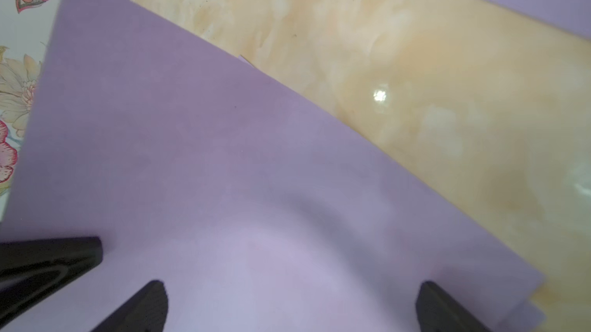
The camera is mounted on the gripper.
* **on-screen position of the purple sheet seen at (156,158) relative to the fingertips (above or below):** Above.
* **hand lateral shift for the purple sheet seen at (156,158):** Left: 58 millimeters.
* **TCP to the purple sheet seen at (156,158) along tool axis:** 34 millimeters.
